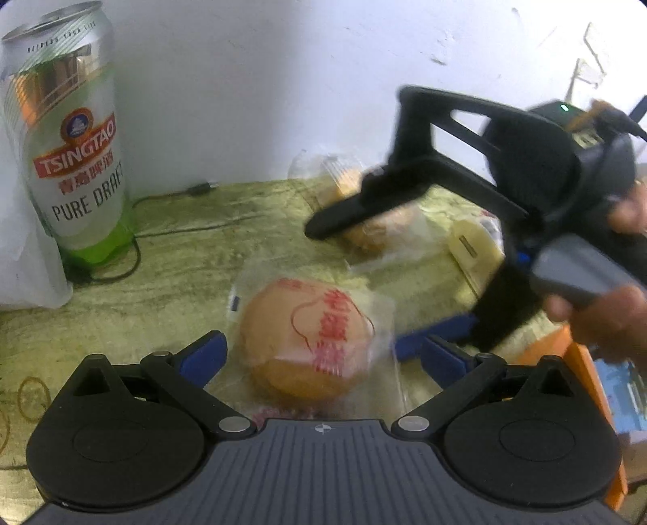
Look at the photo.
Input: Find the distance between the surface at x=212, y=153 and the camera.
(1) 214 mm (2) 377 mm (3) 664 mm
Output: 1
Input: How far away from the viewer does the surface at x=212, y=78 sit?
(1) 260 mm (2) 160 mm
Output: 2
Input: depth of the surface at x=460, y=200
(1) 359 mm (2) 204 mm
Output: 1
